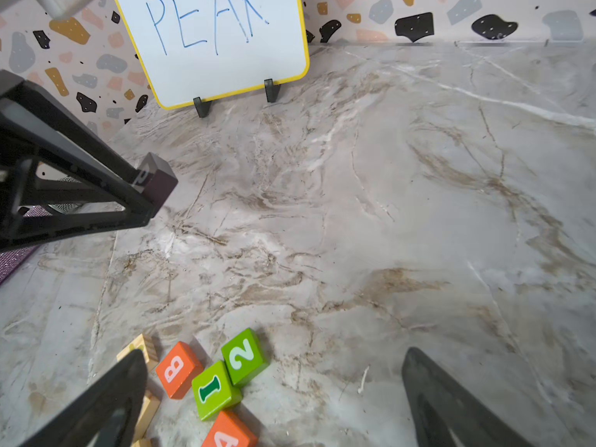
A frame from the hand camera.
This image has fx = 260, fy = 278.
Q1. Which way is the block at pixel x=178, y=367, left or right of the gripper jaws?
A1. left

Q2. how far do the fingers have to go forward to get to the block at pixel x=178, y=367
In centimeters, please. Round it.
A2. 8 centimeters

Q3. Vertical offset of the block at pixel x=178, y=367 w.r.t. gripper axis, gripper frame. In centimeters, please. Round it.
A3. 12 centimeters down

